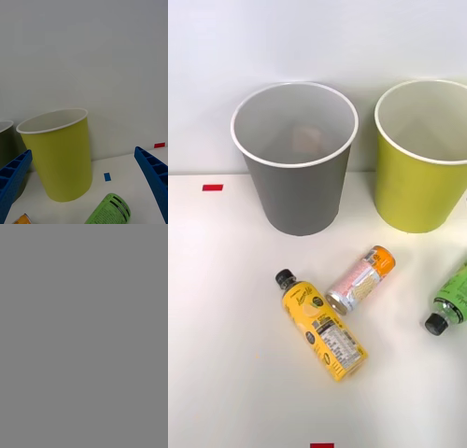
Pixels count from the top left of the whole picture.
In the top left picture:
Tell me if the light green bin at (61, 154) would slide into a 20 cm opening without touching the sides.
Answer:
yes
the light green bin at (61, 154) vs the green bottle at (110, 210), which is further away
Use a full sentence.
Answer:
Of the light green bin at (61, 154) and the green bottle at (110, 210), the one sitting further away is the light green bin.
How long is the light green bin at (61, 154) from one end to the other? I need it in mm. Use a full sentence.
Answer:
The estimated length of the light green bin at (61, 154) is 283 mm.
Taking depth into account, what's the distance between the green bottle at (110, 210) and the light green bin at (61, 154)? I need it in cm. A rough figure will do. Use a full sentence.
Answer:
The Euclidean distance from the green bottle at (110, 210) to the light green bin at (61, 154) measures 16 cm.
